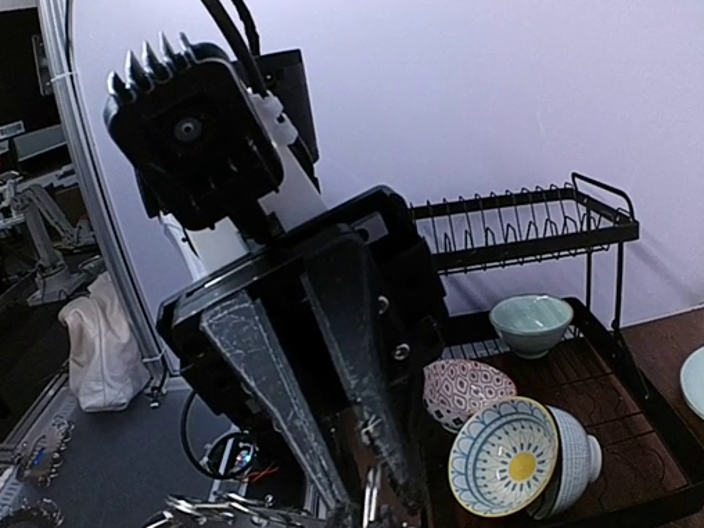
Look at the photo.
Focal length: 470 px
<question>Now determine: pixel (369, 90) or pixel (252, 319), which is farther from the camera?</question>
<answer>pixel (369, 90)</answer>
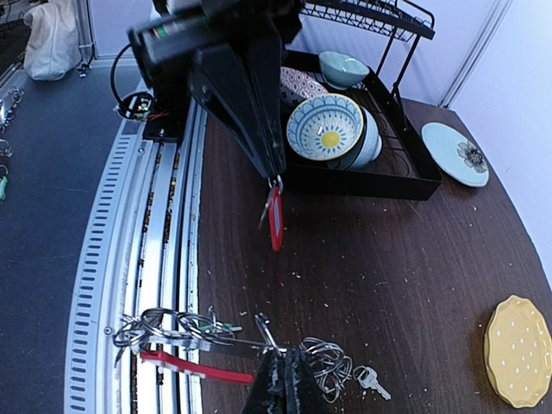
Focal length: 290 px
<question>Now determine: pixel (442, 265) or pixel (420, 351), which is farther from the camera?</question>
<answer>pixel (442, 265)</answer>
